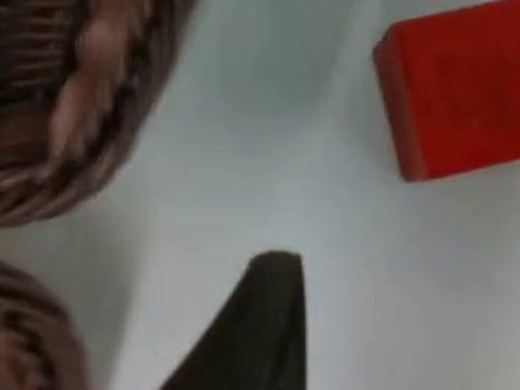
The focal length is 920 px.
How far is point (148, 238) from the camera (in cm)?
30.4
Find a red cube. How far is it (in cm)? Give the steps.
Position in the image: (482, 83)
Opposite edges: (457, 10), (494, 164)
Span in the image = √((494 − 457)² + (164 − 10)²) = 158 px
Physical span ≈ 4.7 cm
Distance from the camera = focal length × physical span ÷ span in the image = 920 × 4.7 ÷ 158 = 27.4 cm
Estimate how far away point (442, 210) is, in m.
0.314
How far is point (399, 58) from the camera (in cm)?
27.3
